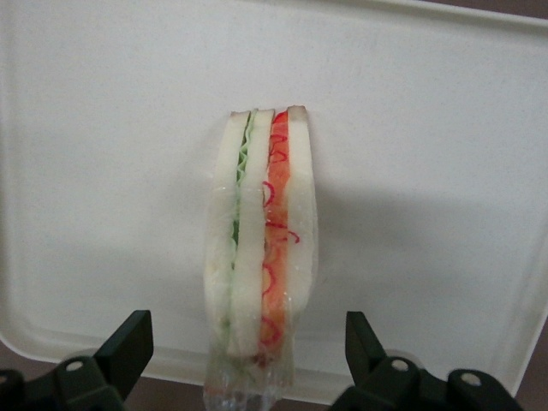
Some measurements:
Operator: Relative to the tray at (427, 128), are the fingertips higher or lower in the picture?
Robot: lower
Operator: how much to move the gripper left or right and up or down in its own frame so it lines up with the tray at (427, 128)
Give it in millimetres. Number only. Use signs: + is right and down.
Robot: +105, -94
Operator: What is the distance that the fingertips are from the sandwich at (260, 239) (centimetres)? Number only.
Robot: 4.2
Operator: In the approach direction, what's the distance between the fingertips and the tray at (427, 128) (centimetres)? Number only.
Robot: 5.5
